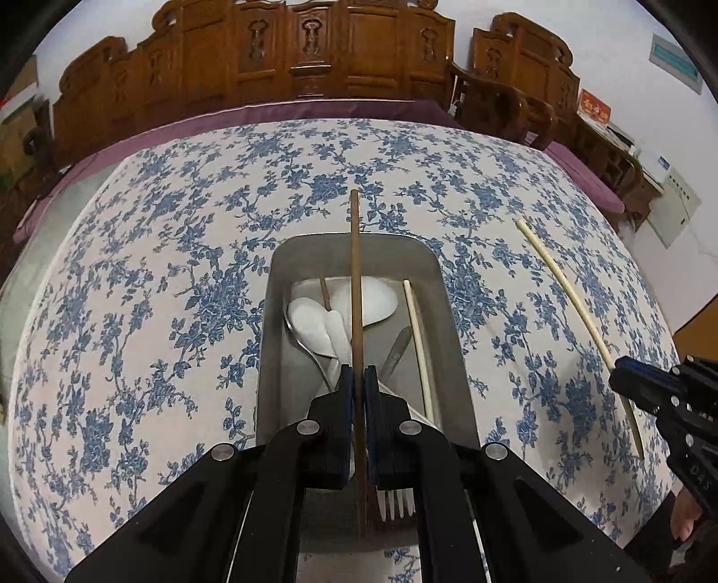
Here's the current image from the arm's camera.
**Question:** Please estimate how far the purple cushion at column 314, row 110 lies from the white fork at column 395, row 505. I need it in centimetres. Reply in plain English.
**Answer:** The white fork at column 395, row 505 lies at a distance from the purple cushion at column 314, row 110 of about 104.6 cm.

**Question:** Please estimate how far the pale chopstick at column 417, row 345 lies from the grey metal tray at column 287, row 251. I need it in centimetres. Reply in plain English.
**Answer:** The grey metal tray at column 287, row 251 lies at a distance from the pale chopstick at column 417, row 345 of about 12.5 cm.

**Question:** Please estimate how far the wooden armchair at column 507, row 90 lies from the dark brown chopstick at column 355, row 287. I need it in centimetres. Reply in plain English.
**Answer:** The dark brown chopstick at column 355, row 287 lies at a distance from the wooden armchair at column 507, row 90 of about 84.0 cm.

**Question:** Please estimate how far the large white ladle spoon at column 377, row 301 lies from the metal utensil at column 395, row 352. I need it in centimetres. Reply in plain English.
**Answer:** The metal utensil at column 395, row 352 lies at a distance from the large white ladle spoon at column 377, row 301 of about 4.3 cm.

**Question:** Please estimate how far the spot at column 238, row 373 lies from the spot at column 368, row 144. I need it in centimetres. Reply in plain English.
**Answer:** The spot at column 368, row 144 lies at a distance from the spot at column 238, row 373 of about 40.6 cm.

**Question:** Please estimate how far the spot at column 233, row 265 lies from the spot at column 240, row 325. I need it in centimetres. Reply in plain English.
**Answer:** The spot at column 240, row 325 lies at a distance from the spot at column 233, row 265 of about 7.0 cm.

